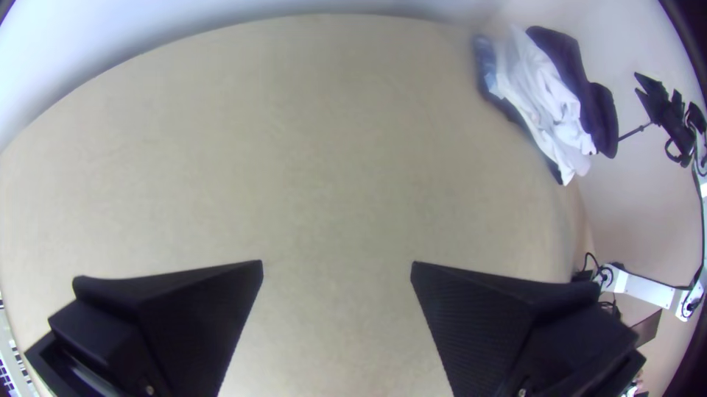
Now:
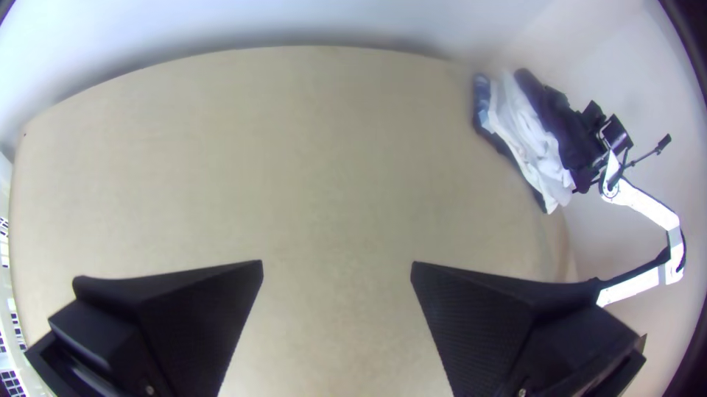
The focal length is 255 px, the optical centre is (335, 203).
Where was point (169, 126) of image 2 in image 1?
[131, 128]
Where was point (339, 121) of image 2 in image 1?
[326, 95]
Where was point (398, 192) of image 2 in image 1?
[402, 174]
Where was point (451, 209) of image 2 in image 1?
[463, 188]
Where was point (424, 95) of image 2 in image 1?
[423, 59]
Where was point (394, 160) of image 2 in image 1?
[394, 136]
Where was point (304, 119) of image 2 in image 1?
[283, 97]
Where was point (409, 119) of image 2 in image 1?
[409, 87]
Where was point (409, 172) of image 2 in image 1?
[413, 148]
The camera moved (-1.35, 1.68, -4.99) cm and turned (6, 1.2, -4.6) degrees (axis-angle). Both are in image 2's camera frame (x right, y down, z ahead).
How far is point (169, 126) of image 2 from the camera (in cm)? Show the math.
In image 1: (131, 128)
Lens distortion: too large to triangulate
Estimated depth ≈ 25.2 cm
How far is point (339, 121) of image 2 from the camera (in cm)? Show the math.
In image 1: (326, 95)
Lens distortion: small
With the camera's turn undone = (326, 95) rotated by (-6, -1.2, 4.6) degrees = (328, 125)
Shift in x = 328 - 339 = -11 px
Pixels from centre = 328 - 335 = -7 px
Depth = (focal length * move right - pixels from centre * move ahead) / shift = (255 * (-1.35) - (-7) * (-4.99)) / (-11) = (-344.25 - 34.93) / (-11) = -379.18 / (-11) = 34.5 cm
